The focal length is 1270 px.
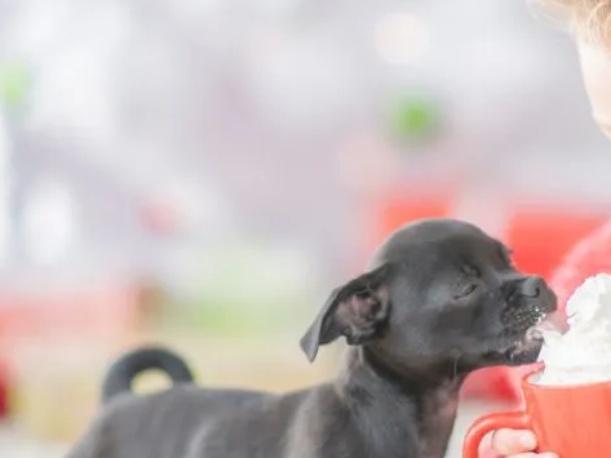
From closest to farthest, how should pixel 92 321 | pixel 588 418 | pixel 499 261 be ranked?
pixel 588 418
pixel 499 261
pixel 92 321

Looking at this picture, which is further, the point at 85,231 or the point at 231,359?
the point at 85,231

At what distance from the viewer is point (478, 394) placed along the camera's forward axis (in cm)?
268

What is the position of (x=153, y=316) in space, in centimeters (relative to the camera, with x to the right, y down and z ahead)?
(-36, 21, 308)

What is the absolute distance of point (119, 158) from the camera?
316 cm

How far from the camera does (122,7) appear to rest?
313cm

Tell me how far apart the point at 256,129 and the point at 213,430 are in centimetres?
211

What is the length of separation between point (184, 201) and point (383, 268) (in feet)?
7.19

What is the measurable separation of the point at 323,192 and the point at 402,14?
0.49m

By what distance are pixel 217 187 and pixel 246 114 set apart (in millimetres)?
198

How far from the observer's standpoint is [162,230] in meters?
3.21

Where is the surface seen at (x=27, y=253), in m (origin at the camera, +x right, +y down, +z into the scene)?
(-0.68, 0.06, 3.17)

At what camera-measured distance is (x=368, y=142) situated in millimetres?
3174

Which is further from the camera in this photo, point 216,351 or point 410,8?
point 410,8

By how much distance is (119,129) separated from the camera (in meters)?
3.12

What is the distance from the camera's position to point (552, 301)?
1003mm

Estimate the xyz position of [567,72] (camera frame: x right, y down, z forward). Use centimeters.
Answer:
(63, -37, 300)

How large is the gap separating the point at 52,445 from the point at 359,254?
101cm

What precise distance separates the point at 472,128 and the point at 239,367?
95cm

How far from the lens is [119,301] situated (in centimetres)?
298

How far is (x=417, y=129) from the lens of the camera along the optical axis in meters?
3.07

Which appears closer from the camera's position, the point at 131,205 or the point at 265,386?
the point at 265,386

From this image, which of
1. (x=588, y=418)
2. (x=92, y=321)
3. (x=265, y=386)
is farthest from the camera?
(x=92, y=321)
